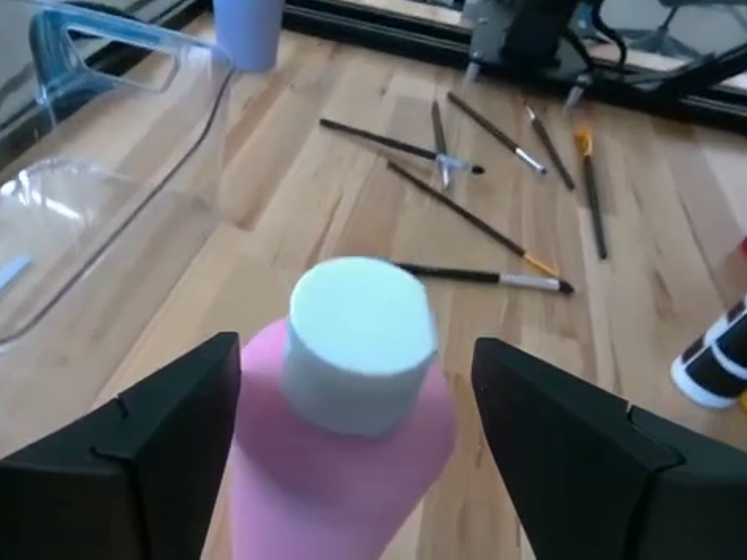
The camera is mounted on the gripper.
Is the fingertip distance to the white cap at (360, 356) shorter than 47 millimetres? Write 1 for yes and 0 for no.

1

